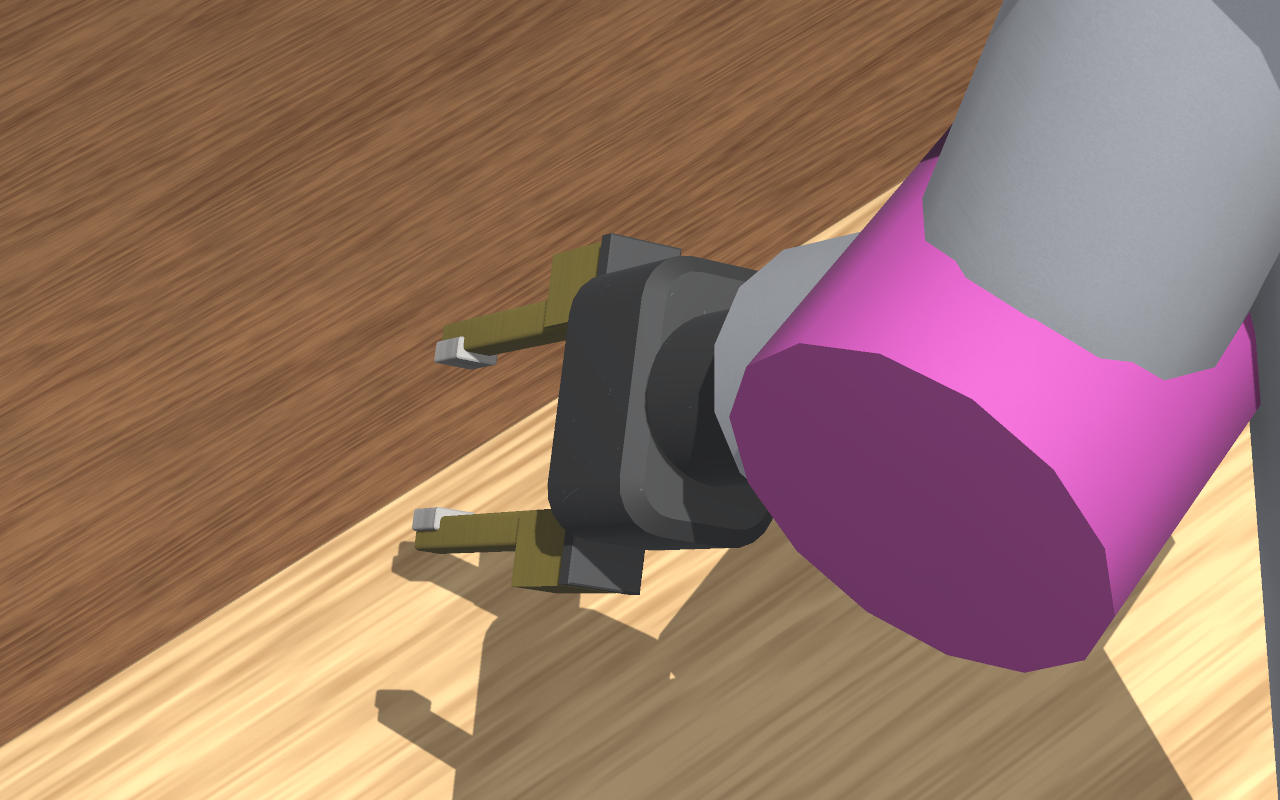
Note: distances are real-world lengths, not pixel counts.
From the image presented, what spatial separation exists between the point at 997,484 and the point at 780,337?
1.93 inches

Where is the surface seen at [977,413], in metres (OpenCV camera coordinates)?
(0.057, 0.002, 0.426)

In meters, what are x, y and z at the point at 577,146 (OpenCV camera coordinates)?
(-0.050, -0.204, 2.042)

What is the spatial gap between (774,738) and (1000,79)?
1.747ft

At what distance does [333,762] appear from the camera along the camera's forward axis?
92.8cm

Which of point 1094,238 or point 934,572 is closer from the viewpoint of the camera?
point 1094,238

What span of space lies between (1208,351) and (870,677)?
508 millimetres

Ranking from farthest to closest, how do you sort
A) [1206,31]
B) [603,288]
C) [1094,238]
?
[603,288]
[1094,238]
[1206,31]

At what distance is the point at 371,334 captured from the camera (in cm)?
192.8

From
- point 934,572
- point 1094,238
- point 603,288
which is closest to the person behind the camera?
point 1094,238

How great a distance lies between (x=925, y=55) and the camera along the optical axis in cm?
208.8

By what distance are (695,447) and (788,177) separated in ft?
4.79

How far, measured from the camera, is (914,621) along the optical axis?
485mm

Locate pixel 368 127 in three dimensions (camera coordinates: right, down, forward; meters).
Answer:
(-0.221, -0.222, 2.067)

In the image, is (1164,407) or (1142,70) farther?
(1164,407)

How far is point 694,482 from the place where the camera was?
1.915 feet

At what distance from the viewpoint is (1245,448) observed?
99.7cm

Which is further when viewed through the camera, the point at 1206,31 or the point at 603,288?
the point at 603,288

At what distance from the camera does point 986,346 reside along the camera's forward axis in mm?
431

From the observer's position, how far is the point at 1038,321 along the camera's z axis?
435mm

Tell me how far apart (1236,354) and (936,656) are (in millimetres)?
500

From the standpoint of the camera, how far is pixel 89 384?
75.22 inches
